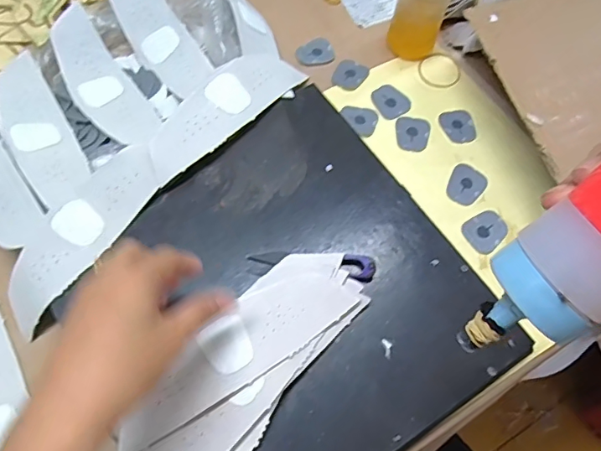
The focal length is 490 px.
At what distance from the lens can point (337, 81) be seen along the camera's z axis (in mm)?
512

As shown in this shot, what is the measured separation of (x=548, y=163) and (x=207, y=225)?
0.949 feet

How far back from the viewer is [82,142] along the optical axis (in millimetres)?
455

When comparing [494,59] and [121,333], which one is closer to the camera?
[121,333]

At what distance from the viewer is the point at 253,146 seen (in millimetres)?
450

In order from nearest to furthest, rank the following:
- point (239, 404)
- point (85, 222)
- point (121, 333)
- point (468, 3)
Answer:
point (121, 333) < point (239, 404) < point (85, 222) < point (468, 3)

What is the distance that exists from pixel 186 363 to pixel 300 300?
93 millimetres

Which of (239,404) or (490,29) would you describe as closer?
(239,404)

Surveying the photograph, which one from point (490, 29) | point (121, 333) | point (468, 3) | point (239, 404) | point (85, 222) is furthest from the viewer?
point (468, 3)

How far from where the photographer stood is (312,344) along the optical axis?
0.364m

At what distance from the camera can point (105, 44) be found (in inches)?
19.97

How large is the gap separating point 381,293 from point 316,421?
4.27 inches

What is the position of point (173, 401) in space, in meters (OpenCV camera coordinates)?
(-0.086, 0.120, 0.337)

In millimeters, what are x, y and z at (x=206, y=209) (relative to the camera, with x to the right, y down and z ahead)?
(-80, -14, 419)

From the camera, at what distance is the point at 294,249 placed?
405 mm

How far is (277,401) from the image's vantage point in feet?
1.136

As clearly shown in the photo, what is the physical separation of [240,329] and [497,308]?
192mm

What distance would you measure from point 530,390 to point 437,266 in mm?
899

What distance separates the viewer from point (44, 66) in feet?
1.590

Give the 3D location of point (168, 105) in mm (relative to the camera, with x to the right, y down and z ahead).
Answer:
(-126, -114, 469)

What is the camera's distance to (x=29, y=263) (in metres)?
0.396

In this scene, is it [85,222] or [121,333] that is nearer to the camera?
[121,333]

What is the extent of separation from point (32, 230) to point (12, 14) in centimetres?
27.8
